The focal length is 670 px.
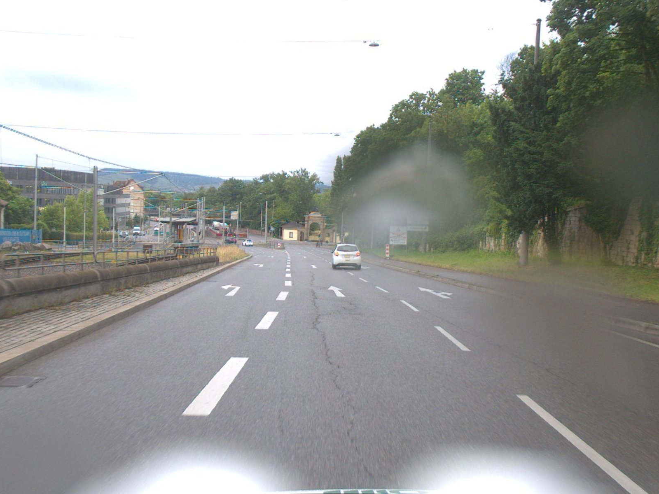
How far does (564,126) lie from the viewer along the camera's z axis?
2743 centimetres

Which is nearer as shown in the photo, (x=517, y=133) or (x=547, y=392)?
(x=547, y=392)

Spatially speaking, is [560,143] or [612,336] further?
[560,143]

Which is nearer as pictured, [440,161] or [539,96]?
[539,96]

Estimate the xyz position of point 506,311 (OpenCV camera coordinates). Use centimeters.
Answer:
(398, 139, 1490)

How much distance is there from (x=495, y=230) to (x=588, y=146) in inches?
724

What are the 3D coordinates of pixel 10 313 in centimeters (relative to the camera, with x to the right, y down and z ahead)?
(-534, 106, 1122)

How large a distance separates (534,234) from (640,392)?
32311 millimetres

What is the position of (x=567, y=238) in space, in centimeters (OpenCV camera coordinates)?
(1205, -39, 3339)

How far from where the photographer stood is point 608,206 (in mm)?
26744

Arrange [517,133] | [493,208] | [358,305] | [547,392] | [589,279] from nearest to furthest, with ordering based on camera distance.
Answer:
1. [547,392]
2. [358,305]
3. [589,279]
4. [517,133]
5. [493,208]

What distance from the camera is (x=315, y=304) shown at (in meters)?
16.2

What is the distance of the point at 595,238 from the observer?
30417 mm

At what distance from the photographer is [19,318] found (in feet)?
36.6

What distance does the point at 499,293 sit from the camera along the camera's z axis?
20.1 metres

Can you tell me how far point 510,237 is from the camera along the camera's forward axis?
41735 millimetres

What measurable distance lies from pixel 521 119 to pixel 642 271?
27.8 feet

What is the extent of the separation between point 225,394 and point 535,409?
299 centimetres

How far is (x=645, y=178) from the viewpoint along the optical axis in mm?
25201

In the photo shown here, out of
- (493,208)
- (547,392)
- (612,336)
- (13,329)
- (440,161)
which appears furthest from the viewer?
(440,161)

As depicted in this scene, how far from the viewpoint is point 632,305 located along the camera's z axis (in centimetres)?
1504

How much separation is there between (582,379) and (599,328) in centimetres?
482

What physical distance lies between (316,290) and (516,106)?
604 inches
